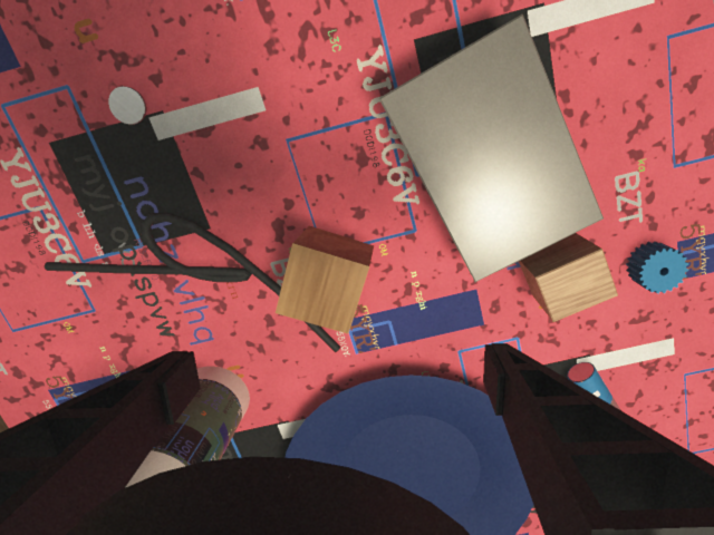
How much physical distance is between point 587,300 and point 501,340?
0.223 ft

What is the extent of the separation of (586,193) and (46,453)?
21.8 centimetres

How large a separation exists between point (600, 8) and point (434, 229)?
0.142 meters

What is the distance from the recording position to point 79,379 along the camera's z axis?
30.7 centimetres

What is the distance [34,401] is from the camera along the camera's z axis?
316 mm

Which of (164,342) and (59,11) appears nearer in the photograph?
(59,11)

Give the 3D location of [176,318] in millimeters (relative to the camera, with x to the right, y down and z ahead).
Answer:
(-113, 32, 285)

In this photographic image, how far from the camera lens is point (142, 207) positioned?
0.264 metres

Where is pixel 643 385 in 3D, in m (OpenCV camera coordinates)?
(0.195, 0.080, 0.269)

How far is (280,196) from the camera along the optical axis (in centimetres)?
25.3

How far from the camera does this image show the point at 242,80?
23.5cm

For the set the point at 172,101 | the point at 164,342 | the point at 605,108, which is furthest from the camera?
the point at 164,342

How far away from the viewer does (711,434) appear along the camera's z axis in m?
0.275

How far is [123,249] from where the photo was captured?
273mm

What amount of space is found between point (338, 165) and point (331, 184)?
1.2 centimetres

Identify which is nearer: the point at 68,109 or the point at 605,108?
the point at 605,108

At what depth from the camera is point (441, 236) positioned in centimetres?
25.1
